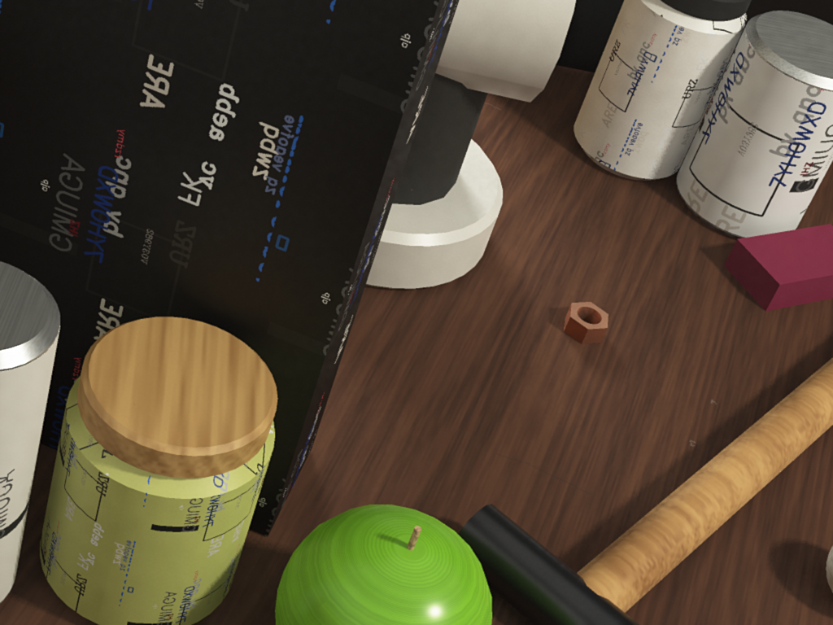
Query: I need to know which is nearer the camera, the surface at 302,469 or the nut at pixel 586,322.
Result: the surface at 302,469
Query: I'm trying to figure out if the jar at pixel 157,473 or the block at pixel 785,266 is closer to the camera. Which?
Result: the jar
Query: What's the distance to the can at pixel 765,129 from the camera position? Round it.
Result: 87 centimetres
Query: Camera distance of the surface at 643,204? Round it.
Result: 92 centimetres
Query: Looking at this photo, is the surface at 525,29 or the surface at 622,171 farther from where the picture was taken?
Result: the surface at 622,171
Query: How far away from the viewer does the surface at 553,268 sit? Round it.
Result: 85 centimetres
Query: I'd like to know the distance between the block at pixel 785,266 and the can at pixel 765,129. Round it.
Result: 7 centimetres
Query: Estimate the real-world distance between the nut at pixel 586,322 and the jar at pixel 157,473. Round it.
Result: 31 centimetres
